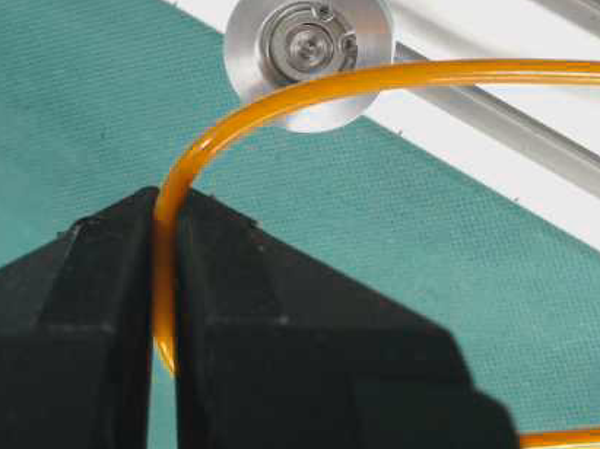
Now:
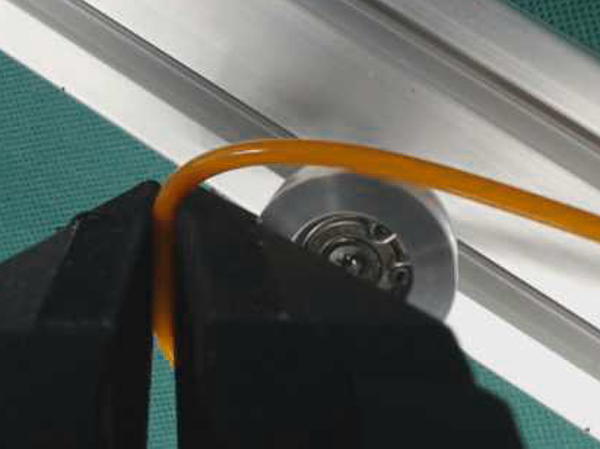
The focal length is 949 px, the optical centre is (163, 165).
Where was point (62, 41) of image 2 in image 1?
out of view
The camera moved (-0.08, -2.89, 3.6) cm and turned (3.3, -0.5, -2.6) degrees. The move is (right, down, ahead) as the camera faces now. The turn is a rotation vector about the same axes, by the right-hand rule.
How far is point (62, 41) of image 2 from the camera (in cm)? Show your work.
Same point in image 1: out of view, so can't triangulate
Depth by eye ≈ 20.8 cm
